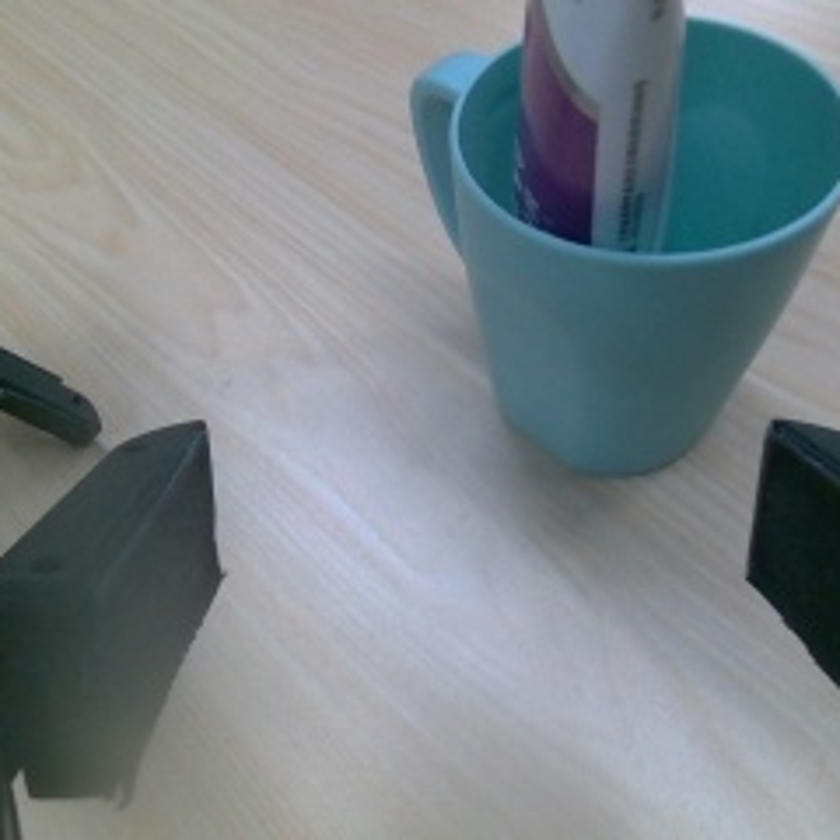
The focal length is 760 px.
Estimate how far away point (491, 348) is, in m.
0.21
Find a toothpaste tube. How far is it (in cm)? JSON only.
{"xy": [603, 43], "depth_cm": 11.8}
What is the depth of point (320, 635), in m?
0.21
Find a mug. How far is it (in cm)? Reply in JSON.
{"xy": [624, 334], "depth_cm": 16.5}
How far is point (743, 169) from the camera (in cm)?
20.2
